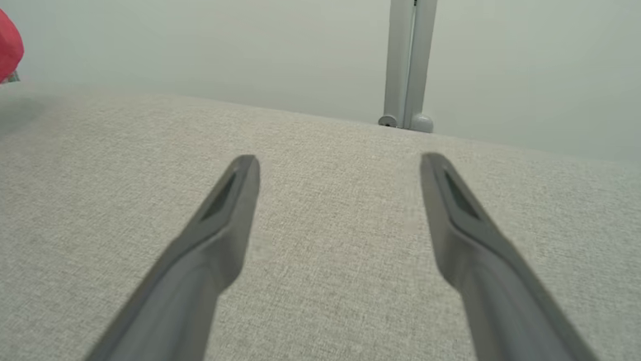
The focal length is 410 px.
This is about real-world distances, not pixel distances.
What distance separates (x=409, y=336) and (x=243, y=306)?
0.090m

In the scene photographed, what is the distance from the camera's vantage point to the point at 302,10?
0.688 metres

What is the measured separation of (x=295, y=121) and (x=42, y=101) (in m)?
0.315

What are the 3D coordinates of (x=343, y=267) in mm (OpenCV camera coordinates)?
(14, 52, 256)

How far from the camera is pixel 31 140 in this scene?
0.394 metres

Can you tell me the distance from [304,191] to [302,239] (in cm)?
5.4

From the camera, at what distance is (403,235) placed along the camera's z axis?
10.97 inches

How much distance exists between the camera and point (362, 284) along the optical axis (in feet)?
0.807

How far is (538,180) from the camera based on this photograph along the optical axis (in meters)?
0.341

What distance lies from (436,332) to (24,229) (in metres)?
0.281

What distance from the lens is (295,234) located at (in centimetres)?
28.0

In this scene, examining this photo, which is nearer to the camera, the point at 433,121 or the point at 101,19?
the point at 433,121

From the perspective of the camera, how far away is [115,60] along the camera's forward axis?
0.892 metres

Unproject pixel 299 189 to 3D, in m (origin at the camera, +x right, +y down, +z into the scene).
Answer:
(-0.016, 0.007, 0.322)

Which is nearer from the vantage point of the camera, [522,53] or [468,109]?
[522,53]

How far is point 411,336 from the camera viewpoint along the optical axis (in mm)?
220

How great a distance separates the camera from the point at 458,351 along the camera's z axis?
0.213 m

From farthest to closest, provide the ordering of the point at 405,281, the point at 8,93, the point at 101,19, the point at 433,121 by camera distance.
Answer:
the point at 101,19 → the point at 433,121 → the point at 8,93 → the point at 405,281

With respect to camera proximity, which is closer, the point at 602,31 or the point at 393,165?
the point at 393,165

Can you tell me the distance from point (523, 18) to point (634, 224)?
411mm

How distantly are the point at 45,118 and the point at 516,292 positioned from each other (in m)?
0.502

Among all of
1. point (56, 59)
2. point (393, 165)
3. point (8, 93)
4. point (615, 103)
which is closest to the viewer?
point (393, 165)

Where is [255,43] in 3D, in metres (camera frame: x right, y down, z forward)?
(-0.124, -0.260, 0.753)
